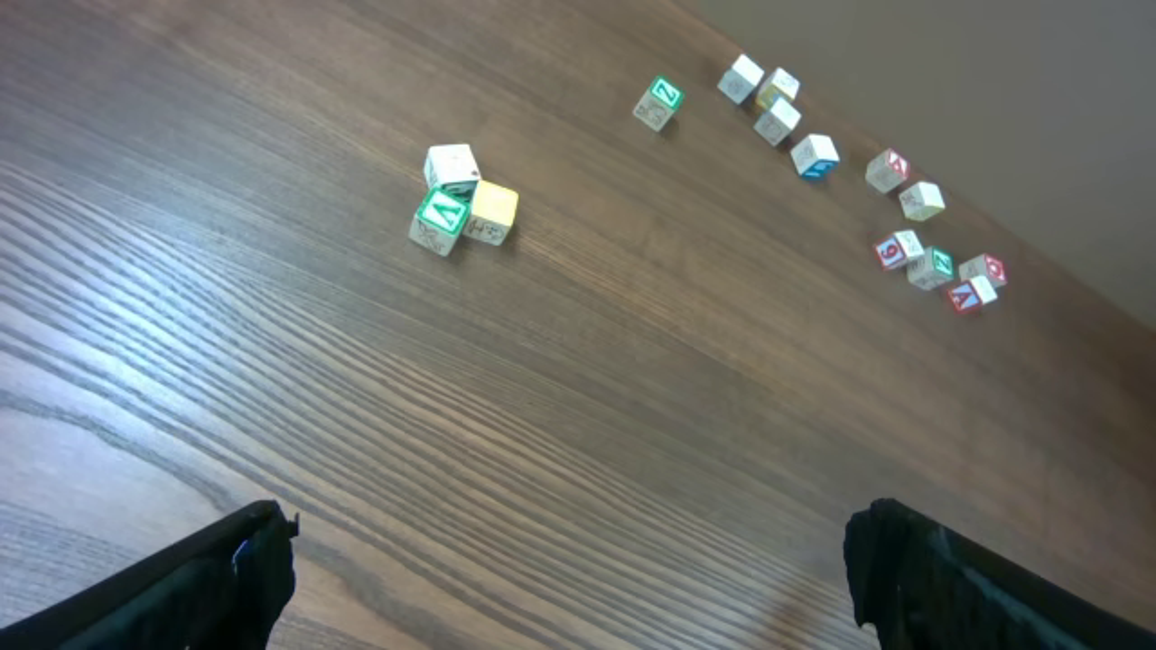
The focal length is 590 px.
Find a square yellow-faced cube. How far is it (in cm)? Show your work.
Location: (495, 199)
Edge pixels: (482, 241), (501, 186)
Apparent span = √((501 - 482)² + (241 - 186)²) = 58 px
Physical span ≈ 4.1 cm
Distance = focal length × physical span / apparent span = 590 × 4.1 / 58 = 41.7 cm
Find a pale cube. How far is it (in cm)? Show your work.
Location: (443, 213)
Edge pixels: (426, 247), (452, 196)
Apparent span = √((452 - 426)² + (247 - 196)²) = 57 px
Physical span ≈ 4.0 cm
Distance = focal length × physical span / apparent span = 590 × 4.0 / 57 = 41.4 cm
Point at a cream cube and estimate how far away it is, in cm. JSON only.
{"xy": [922, 199], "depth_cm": 63.0}
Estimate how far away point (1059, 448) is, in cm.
60.5
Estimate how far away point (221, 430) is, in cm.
32.2
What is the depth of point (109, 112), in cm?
36.2
